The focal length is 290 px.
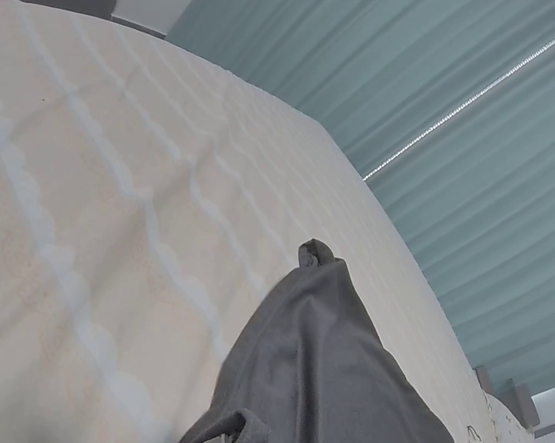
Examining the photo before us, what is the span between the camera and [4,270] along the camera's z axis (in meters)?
0.100

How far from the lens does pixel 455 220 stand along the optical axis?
146.2 cm

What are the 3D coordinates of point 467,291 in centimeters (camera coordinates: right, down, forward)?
(107.7, 33.3, 147.1)

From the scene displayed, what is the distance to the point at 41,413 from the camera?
7.6 centimetres

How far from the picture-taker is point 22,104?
16.8 centimetres

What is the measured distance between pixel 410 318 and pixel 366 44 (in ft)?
4.887

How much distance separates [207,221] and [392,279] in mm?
540

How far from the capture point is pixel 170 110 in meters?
0.335

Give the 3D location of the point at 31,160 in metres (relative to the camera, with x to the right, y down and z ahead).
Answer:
(-0.153, -0.048, 0.148)

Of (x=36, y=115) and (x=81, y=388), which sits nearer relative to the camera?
(x=81, y=388)

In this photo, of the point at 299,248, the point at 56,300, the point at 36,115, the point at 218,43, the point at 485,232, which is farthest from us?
the point at 218,43

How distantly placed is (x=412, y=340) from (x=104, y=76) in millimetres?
655

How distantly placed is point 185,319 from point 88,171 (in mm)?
125

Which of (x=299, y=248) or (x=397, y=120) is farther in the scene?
(x=397, y=120)

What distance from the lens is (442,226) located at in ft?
4.903

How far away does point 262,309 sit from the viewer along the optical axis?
0.227m

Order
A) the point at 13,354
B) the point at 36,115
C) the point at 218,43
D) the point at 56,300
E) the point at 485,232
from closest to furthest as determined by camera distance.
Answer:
the point at 13,354, the point at 56,300, the point at 36,115, the point at 485,232, the point at 218,43

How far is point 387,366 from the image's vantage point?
337 mm

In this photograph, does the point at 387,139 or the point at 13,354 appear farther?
the point at 387,139

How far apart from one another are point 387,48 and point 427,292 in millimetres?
1252

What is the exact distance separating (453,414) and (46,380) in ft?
2.565

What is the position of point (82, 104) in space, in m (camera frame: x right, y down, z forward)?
(-0.165, -0.115, 0.223)

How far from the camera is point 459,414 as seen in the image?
57.9 cm
